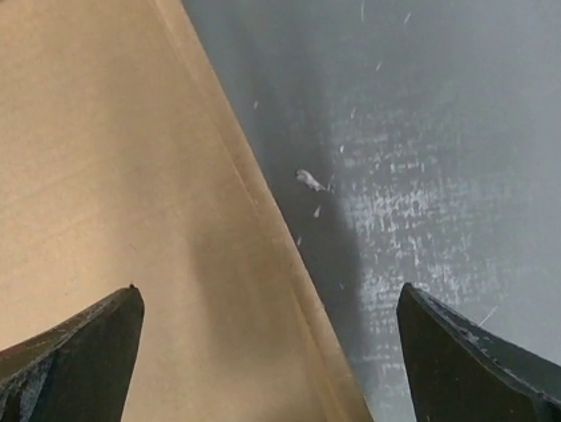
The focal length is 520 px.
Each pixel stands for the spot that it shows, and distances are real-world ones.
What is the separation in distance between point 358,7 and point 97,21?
0.084 m

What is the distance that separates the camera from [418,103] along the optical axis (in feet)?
0.573

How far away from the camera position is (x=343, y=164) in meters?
0.176

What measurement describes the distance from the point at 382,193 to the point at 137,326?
0.295ft

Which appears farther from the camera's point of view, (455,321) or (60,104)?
(60,104)

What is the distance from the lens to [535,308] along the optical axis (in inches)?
7.25

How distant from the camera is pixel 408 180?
6.99 inches

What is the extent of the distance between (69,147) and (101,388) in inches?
3.48

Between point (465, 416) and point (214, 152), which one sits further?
point (214, 152)

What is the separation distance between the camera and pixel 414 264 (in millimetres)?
181

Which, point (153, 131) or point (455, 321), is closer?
point (455, 321)

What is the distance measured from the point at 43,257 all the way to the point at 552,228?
176 millimetres

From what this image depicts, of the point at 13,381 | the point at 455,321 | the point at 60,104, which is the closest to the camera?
the point at 13,381

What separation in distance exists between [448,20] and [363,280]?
9.1 cm

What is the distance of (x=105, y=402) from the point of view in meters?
0.116

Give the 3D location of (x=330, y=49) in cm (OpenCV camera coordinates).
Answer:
(1.6, -5.2, 17.2)

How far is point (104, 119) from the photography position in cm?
17.1

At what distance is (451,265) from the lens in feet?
0.595

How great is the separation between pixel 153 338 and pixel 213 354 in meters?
0.021

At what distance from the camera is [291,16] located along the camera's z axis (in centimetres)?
17.0

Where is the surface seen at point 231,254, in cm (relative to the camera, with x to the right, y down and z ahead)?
(-1.6, 1.5, 17.7)

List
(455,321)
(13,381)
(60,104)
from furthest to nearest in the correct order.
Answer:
(60,104) → (455,321) → (13,381)

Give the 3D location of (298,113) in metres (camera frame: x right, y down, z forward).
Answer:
(0.006, -0.032, 0.174)
